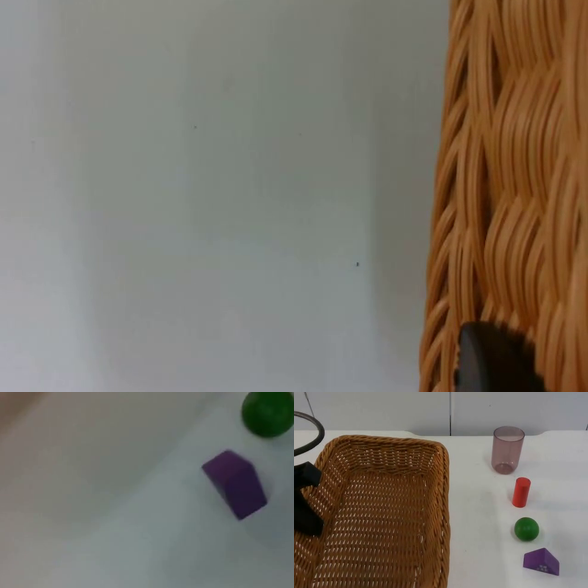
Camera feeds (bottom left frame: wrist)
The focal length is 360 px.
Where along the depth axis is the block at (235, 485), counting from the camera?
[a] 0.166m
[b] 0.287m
b
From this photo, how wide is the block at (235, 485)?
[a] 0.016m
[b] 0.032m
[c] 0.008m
b
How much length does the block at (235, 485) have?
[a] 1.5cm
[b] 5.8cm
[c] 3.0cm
b
